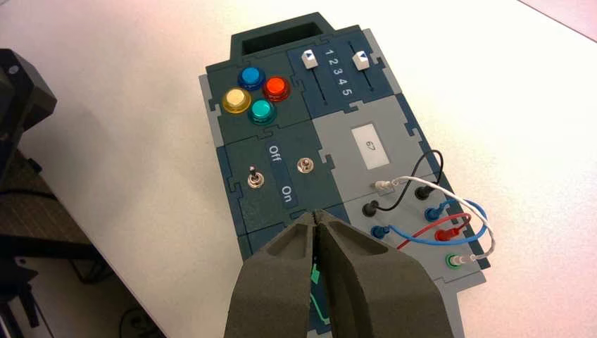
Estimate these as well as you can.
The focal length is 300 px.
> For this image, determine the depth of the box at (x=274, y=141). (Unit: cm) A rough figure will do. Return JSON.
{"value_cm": 32}
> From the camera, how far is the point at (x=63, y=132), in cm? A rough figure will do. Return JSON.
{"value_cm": 43}
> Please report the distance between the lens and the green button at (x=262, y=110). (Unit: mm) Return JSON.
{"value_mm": 321}
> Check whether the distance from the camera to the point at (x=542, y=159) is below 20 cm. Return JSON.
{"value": false}
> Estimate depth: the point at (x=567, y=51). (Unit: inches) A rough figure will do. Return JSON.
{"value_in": 17}
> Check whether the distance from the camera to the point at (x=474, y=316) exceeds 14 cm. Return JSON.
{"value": true}
